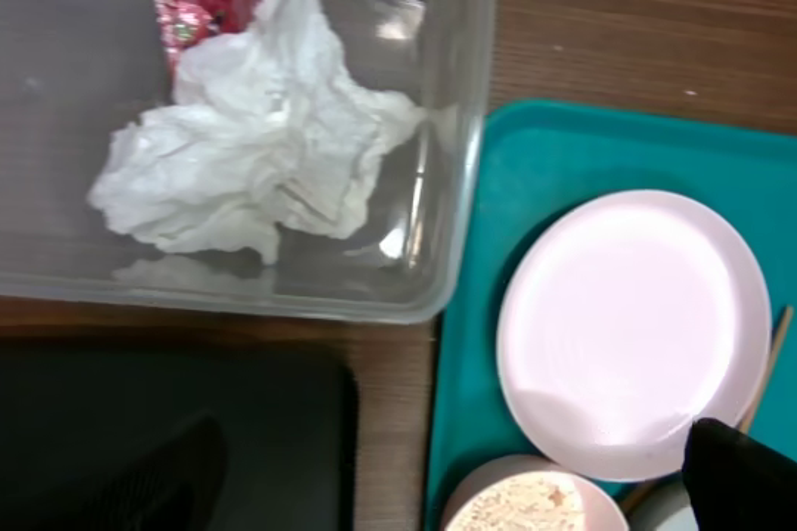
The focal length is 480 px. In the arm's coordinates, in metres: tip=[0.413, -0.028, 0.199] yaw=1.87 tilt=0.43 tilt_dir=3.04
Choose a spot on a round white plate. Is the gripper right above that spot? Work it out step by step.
Round white plate: pixel (635, 339)
Where the gripper would land: (396, 300)
Offset right in the image ≈ 0.158 m
Offset up in the image ≈ -0.028 m
Image right, in the arm's axes = (cos(yaw), sin(yaw)) = (cos(1.87), sin(1.87)) = (-0.295, 0.956)
Image up, in the arm's axes = (-sin(yaw), cos(yaw)) = (-0.956, -0.295)
Move = offset right × image right + offset up × image up = 0.158 × (-0.295, 0.956) + (-0.028) × (-0.956, -0.295) = (-0.020, 0.159) m
New position = tip + move = (0.413, -0.028) + (-0.020, 0.159) = (0.393, 0.131) m
Length of the move = √((-0.020)² + 0.159²) = 0.160 m
Lined up (within 0.02 m)? 0.160 ≥ 0.02, so no
